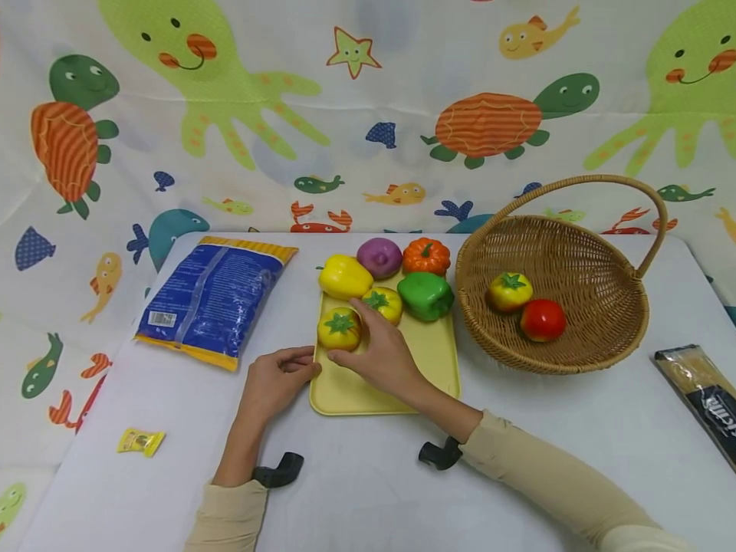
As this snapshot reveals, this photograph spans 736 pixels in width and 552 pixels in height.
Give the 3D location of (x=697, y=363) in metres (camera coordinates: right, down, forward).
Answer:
(0.481, 0.143, 0.477)

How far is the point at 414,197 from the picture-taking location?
62.7 centimetres

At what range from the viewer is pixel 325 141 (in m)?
0.551

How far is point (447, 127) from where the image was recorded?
1.631ft

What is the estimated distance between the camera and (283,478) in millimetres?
456

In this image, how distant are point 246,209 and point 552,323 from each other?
0.582m

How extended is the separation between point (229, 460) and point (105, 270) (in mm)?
359

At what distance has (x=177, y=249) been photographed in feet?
2.423

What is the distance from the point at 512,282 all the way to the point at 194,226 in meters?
0.621

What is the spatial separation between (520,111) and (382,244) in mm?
298

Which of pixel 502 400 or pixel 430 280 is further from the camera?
pixel 430 280

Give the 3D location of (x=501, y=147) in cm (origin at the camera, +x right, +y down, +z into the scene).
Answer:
(20.2, -21.5, 52.3)

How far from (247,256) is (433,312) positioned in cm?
33.4

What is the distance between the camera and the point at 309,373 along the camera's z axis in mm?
525

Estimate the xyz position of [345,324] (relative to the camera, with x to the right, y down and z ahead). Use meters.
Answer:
(-0.033, 0.080, 0.541)

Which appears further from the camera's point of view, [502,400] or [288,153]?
[288,153]

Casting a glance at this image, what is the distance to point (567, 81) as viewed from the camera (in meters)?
0.434

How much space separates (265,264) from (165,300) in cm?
16.1

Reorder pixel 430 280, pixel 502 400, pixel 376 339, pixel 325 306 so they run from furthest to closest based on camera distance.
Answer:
pixel 325 306 → pixel 430 280 → pixel 502 400 → pixel 376 339

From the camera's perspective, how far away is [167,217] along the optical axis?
0.715 m

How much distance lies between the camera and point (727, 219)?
54.8 centimetres

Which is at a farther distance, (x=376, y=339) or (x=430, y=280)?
(x=430, y=280)

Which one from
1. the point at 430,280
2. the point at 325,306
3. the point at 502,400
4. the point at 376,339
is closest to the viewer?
the point at 376,339
